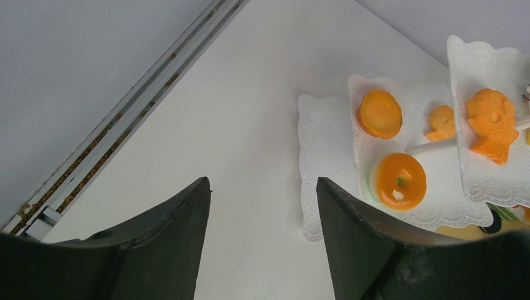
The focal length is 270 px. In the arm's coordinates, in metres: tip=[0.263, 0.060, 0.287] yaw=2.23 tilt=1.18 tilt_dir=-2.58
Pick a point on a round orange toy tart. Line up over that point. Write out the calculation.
Round orange toy tart: pixel (398, 179)
Where the gripper would land: (223, 213)
Error right in the picture ≈ 0.185 m
Error up in the picture ≈ 0.030 m
Picture right, in the arm's axes = (cos(yaw), sin(yaw)) = (cos(2.23), sin(2.23)) = (-0.612, 0.790)
Picture up, in the arm's axes = (-sin(yaw), cos(yaw)) = (-0.790, -0.612)
Move = error right · picture right + error up · picture up = 0.185 · (-0.612, 0.790) + 0.030 · (-0.790, -0.612) = (-0.137, 0.128) m
Goal = tip + move = (0.263, 0.060) + (-0.137, 0.128) = (0.126, 0.188) m
Distance to move = √((-0.137)² + 0.128²) = 0.187 m
Lined up already (within 0.02 m)? 0.187 ≥ 0.02, so no
